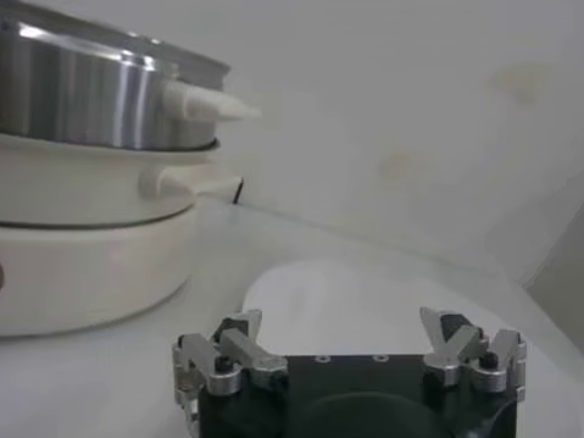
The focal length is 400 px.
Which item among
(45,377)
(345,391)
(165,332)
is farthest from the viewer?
(165,332)

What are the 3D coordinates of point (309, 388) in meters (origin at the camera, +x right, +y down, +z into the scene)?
(0.006, 0.062, 0.145)

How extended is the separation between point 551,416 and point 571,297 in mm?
494

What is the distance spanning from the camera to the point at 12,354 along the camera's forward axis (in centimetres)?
29.1

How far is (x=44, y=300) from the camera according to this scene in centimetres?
28.4

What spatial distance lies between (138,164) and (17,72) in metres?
0.083

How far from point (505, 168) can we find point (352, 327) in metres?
0.443

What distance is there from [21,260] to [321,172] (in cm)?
50.3

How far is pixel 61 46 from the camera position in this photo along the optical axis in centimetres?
24.2

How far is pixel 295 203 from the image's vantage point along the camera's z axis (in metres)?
0.724

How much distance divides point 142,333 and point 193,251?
96 millimetres

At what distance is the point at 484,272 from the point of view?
2.291 feet

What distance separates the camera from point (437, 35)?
2.059 ft

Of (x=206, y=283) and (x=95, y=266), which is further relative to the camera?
(x=206, y=283)

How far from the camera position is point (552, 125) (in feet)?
2.086

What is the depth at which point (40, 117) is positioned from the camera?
248 millimetres

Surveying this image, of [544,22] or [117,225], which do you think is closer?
[117,225]

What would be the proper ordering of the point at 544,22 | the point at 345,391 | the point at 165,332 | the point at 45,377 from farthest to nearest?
the point at 544,22, the point at 165,332, the point at 45,377, the point at 345,391

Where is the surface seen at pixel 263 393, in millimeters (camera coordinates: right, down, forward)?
(-10, 63, 144)

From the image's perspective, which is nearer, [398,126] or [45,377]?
[45,377]

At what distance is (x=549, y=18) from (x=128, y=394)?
0.745 metres

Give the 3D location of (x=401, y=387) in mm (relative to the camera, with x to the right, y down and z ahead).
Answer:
(40, 61, 142)

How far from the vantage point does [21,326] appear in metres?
0.284
